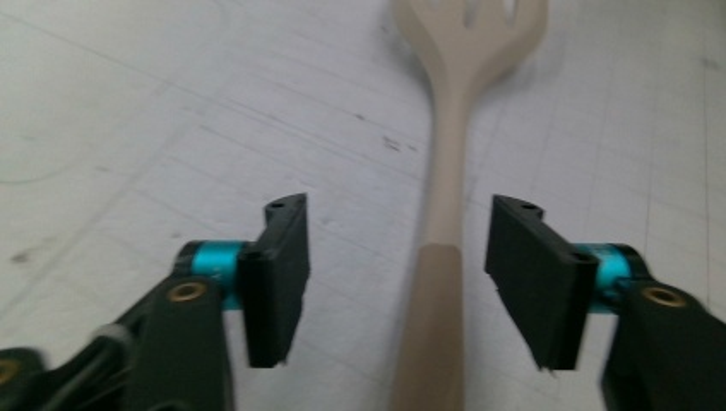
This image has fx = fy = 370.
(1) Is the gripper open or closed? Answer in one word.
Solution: Open
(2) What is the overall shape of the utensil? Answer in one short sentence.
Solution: It is long and thin, widening into a flat head with slots.
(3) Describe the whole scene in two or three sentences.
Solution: A beige slotted kitchen utensil lies on a whitish surface covered in faint lines and marks. Two black gripper fingers with teal parts reach in from the left and right, on either side of the utensil's handle.
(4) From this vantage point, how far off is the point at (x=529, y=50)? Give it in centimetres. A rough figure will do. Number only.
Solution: 18
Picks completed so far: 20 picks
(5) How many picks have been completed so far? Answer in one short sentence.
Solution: 20 picks have been completed so far.
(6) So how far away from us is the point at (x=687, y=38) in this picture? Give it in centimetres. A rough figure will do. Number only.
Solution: 22
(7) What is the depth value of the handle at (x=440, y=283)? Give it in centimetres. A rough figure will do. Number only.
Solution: 12
